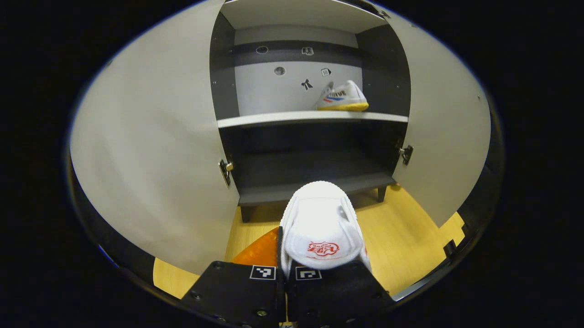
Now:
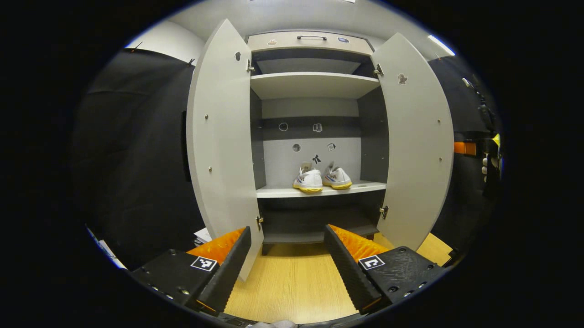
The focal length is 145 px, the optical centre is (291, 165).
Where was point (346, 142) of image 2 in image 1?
[345, 70]
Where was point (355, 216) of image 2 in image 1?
[361, 160]
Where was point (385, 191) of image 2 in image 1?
[406, 126]
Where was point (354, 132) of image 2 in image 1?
[354, 61]
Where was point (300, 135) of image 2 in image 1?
[284, 57]
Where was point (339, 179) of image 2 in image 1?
[351, 95]
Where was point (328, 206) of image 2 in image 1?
[322, 146]
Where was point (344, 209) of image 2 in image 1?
[344, 150]
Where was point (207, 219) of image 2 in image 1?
out of view
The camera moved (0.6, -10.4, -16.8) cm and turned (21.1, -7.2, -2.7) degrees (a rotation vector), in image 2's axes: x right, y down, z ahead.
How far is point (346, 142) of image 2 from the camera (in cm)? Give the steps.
In image 1: (345, 70)
Lens distortion: too large to triangulate
Depth: about 68.2 cm
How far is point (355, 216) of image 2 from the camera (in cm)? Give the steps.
In image 1: (361, 160)
Lens distortion: too large to triangulate
Depth: about 56.3 cm
